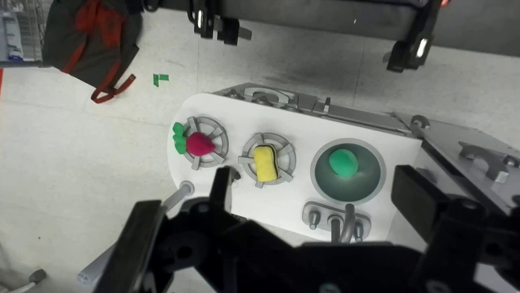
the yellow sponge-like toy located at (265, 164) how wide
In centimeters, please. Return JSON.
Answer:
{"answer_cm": 4.6}
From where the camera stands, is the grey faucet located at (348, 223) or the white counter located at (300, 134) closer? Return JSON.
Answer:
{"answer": "grey faucet"}
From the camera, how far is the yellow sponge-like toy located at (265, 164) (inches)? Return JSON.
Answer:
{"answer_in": 25.9}
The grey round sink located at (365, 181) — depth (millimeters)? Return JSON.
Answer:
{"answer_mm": 669}
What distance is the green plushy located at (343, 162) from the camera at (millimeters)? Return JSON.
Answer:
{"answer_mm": 671}
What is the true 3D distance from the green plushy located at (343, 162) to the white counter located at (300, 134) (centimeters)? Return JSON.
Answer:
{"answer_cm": 11.5}
